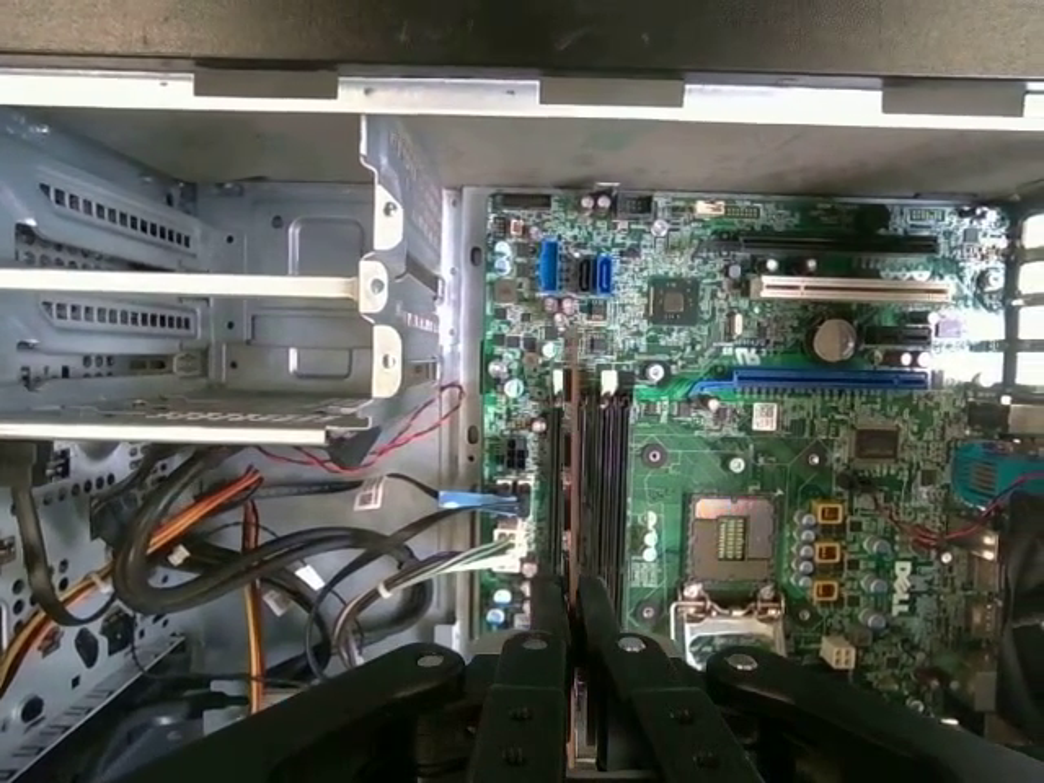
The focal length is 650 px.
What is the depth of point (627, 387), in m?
0.281
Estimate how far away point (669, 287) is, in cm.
29.4
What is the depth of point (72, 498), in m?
0.241
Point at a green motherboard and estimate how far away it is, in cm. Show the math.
Position in the image: (729, 384)
Edges: (485, 438), (951, 457)
Apparent size = sqrt((951 - 485)^2 + (457 - 438)^2) = 466 px
True size: about 22.1 cm
Depth = focal length * true size / apparent size = 650 * 22.1 / 466 = 30.8 cm
